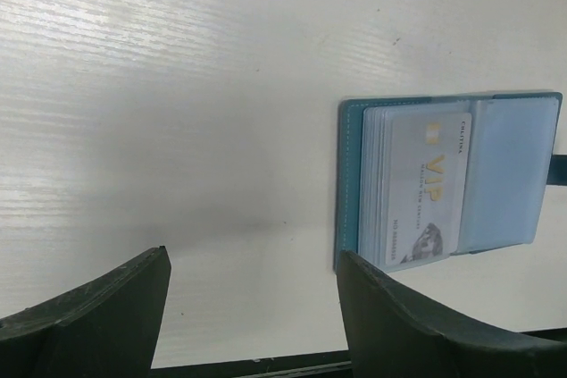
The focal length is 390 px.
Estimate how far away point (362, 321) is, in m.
0.108
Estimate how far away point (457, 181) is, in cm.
22.8
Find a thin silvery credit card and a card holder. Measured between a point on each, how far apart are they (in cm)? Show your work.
Thin silvery credit card: pixel (427, 163), depth ≈ 21.8 cm
Card holder: pixel (514, 165), depth ≈ 24.0 cm
Gap in the image plane ≈ 6.4 cm
Depth gap = 24.0 - 21.8 = 2.2 cm
Distance = sqrt(gap in the image plane^2 + depth gap^2) = sqrt(6.4^2 + 2.2^2) = 6.8 cm
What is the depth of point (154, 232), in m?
0.196
